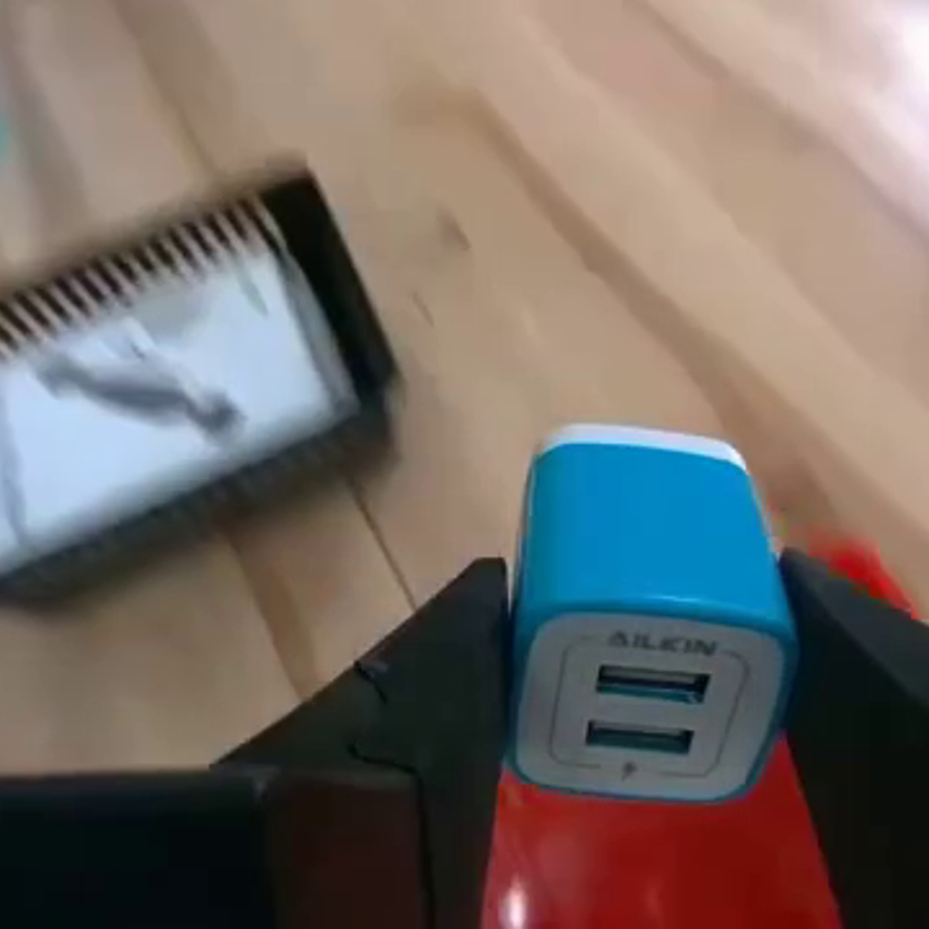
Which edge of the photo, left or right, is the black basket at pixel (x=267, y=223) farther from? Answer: right
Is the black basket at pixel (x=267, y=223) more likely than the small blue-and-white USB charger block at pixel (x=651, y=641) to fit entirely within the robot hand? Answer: no
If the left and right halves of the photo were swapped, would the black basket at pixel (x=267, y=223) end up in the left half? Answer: no
